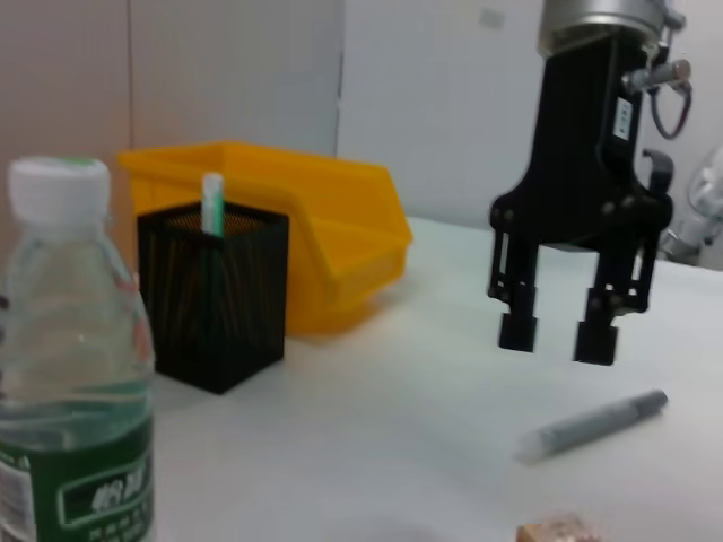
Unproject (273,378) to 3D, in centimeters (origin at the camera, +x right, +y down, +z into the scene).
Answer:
(-5.6, 7.3, 47.8)

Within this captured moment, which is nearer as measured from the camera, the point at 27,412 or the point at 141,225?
the point at 27,412

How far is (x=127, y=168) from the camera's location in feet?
1.919

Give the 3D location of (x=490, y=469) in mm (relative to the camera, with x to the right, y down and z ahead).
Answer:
(78, 112, 395)

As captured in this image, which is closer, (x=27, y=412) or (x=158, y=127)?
(x=27, y=412)

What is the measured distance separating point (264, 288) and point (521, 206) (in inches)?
7.78

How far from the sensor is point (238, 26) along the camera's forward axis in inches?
28.36

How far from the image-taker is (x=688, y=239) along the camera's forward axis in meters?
1.983

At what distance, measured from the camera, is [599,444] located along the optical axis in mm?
428

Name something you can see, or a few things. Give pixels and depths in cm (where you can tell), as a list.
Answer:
- green-and-white stick [211,203]: 47.1 cm
- eraser [556,531]
- bottle [68,374]: 23.9 cm
- yellow trash can [295,216]: 50.5 cm
- pen holder [216,294]: 42.5 cm

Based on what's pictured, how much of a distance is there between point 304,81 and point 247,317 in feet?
1.610

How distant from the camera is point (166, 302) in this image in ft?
1.472

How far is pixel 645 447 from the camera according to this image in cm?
42.9

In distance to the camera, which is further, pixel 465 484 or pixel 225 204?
pixel 225 204

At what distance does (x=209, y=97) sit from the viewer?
701mm

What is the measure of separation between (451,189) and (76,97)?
1.722 feet

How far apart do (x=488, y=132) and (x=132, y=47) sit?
1.565 ft

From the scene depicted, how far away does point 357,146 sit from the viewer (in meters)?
0.966
